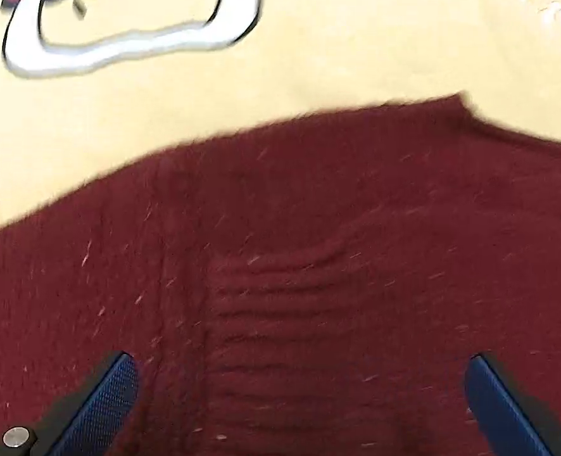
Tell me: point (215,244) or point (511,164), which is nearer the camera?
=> Point (215,244).
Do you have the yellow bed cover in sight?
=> Yes.
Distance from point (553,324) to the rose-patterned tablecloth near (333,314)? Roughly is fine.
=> I can't tell, because I don't see any rose-patterned tablecloth.
